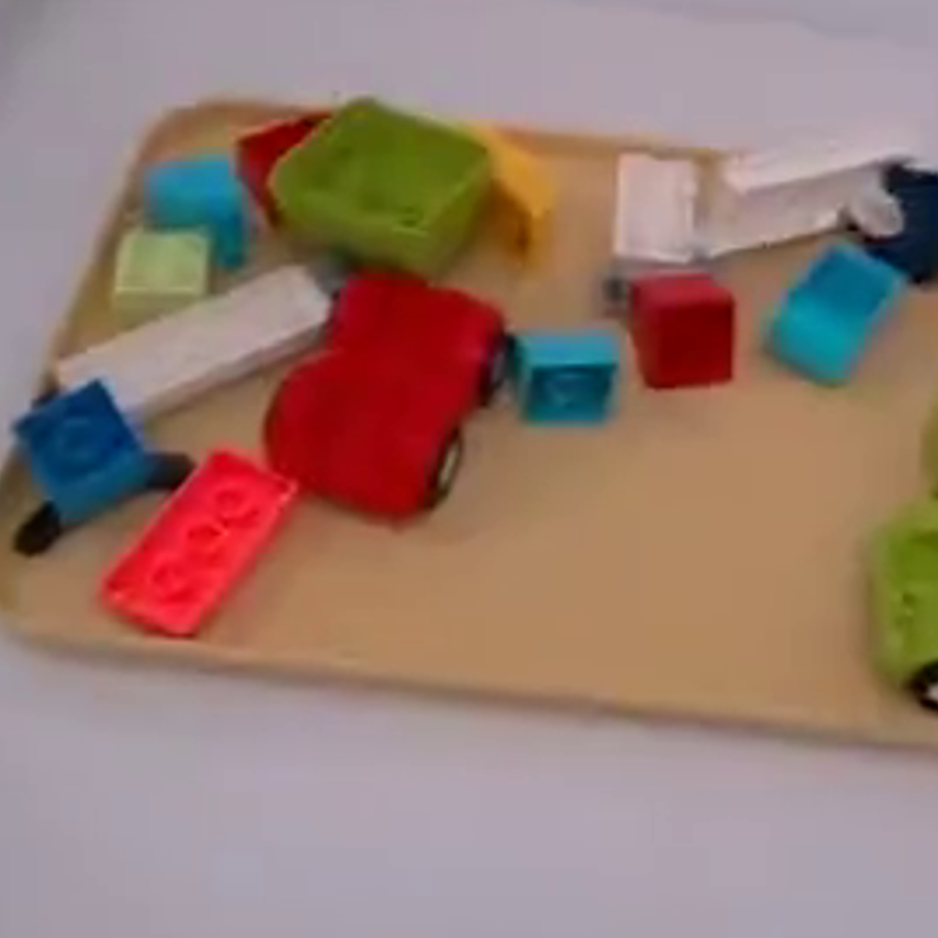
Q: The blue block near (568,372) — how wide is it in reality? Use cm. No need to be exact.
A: 3
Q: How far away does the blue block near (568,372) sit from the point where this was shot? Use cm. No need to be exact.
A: 47
